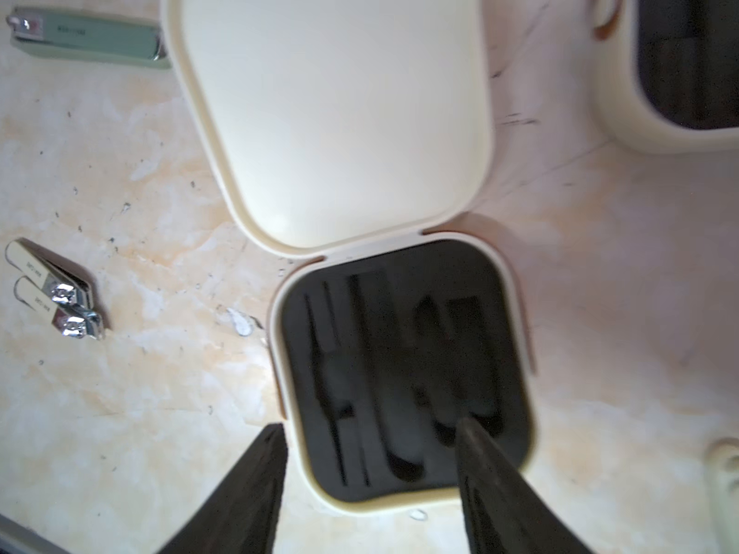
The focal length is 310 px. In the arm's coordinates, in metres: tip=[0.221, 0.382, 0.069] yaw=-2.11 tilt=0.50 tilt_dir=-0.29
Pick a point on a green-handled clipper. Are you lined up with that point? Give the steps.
Green-handled clipper: at (51, 33)
Where the gripper would land: (379, 394)
Gap right in the image ≈ -0.164 m
Gap up in the image ≈ 0.164 m
Image right, in the arm's axes = (cos(yaw), sin(yaw)) = (cos(-2.11), sin(-2.11)) = (-0.513, -0.858)
Image up, in the arm's axes = (-sin(yaw), cos(yaw)) = (0.858, -0.513)
Move = gap right × image right + gap up × image up = -0.164 × (-0.513, -0.858) + 0.164 × (0.858, -0.513) = (0.225, 0.057) m
New position = tip + move = (0.221, 0.382) + (0.225, 0.057) = (0.446, 0.439) m
Length of the move = √(0.225² + 0.057²) = 0.232 m
Lined up (within 0.02 m)? 0.232 ≥ 0.02, so no
